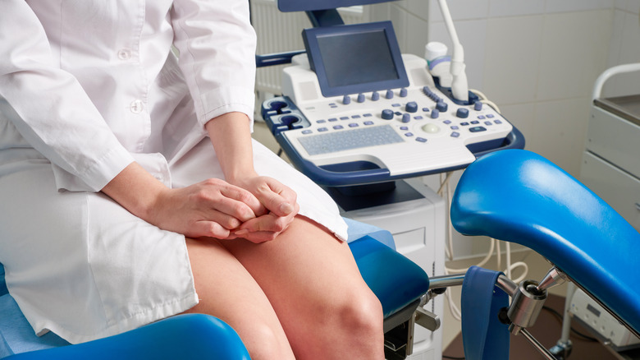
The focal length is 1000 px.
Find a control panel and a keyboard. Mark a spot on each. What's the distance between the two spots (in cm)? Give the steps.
Control panel: pixel (380, 128), depth ≈ 227.2 cm
Keyboard: pixel (349, 140), depth ≈ 221.6 cm
Offset in the image plane ≈ 7.6 cm
Depth offset = 227.2 − 221.6 = 5.6 cm
Straight-line distance = √(offset in the image plane² + depth offset²) = √(7.6² + 5.6²) = 9.4 cm
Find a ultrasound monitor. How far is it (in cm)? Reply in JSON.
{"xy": [355, 58], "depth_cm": 245.2}
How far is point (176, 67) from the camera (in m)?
1.935
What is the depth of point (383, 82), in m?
2.458
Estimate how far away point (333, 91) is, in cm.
241.0
